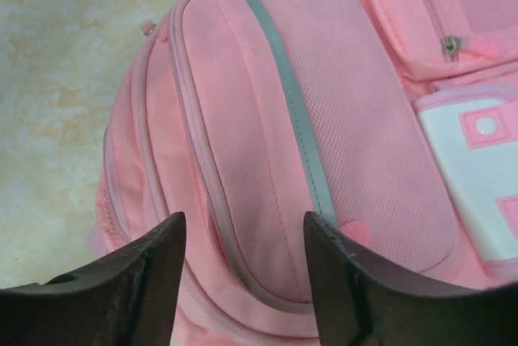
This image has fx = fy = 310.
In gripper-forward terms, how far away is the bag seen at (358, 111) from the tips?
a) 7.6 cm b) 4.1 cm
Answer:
a
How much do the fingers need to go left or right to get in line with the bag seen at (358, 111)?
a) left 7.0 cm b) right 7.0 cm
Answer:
b
